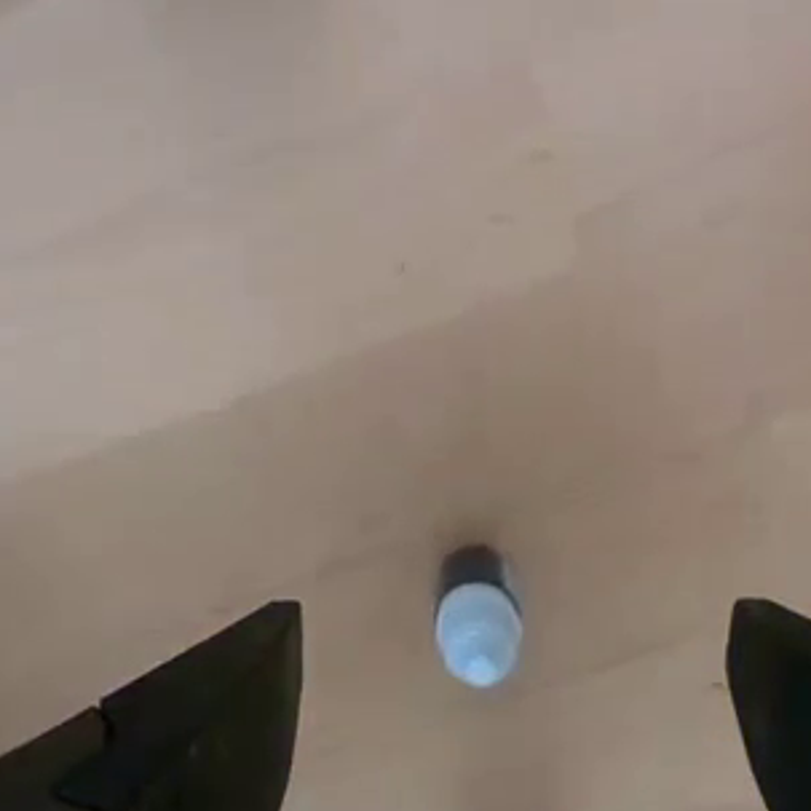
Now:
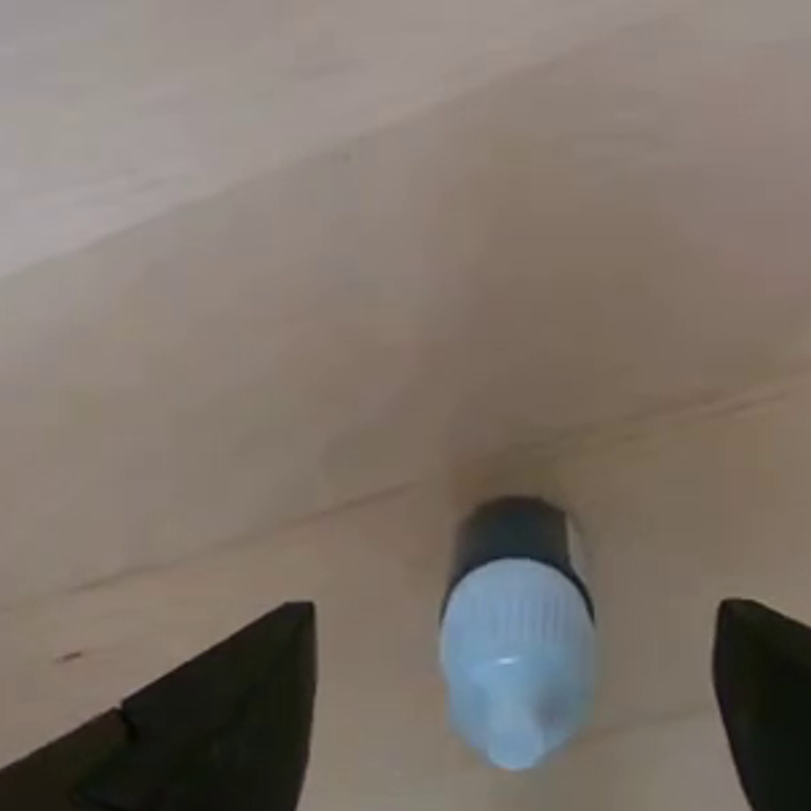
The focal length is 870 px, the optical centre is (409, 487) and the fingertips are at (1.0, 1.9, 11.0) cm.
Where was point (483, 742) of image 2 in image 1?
[463, 675]
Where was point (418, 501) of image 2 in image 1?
[416, 550]
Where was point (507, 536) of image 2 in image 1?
[469, 569]
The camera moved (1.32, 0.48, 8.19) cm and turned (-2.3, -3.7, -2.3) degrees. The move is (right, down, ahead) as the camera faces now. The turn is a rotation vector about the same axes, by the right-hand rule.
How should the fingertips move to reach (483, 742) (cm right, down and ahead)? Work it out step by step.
Match in image 1: (463, 675)
Lens distortion: small
With the camera's turn undone = (463, 675) rotated by (2.3, 3.7, 2.3) degrees = (512, 643)
Disparity in y = 643 - 742 = -99 px
Pixels from centre = 643 - 487 = 156 px
Depth = (focal length · move down - pixels from centre · move ahead) / disparity = (870 · 0.48 - 156 · 8.19) / (-99) = (417.6 - 1277.64) / (-99) = -860.04 / (-99) = 8.7 cm
Right of the camera = (x - centre x) · depth / focal length = (483 - 409) · 8.7 / 870 = 0.7 cm
Down from the camera = (y - centre y) · depth / focal length = (742 - 487) · 8.7 / 870 = 2.5 cm
Offset = (right, down, depth) - fingertips = (0.7, 2.5, 8.7) - (1.0, 1.9, 11.0) = (-0.3, 0.6, -2.3) cm
Between the fingers? yes
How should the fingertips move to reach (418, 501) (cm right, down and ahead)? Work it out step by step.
Match in image 1: (416, 550)
Lens distortion: small
With the camera's turn undone = (416, 550) rotated by (2.3, 3.7, 2.3) degrees = (470, 516)
Disparity in x = 470 - 418 = 52 px
Pixels from centre = 470 - 409 = 61 px
Depth = (focal length · move right - pixels from centre · move ahead) / disparity = (870 · 1.32 - 61 · 8.19) / 52 = (1148.4 - 499.59) / 52 = 648.81 / 52 = 12.5 cm
Right of the camera = (x - centre x) · depth / focal length = (418 - 409) · 12.5 / 870 = 0.1 cm
Down from the camera = (y - centre y) · depth / focal length = (501 - 487) · 12.5 / 870 = 0.2 cm
Offset = (right, down, depth) - fingertips = (0.1, 0.2, 12.5) - (1.0, 1.9, 11.0) = (-0.9, -1.7, 1.5) cm
Between the fingers? no
